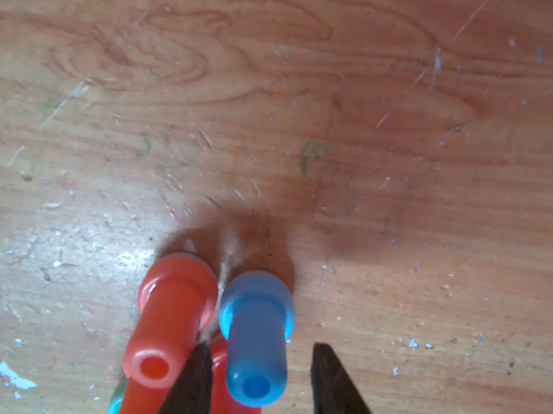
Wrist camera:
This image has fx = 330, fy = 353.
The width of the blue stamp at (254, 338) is 19mm.
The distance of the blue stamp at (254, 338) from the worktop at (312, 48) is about 81mm.
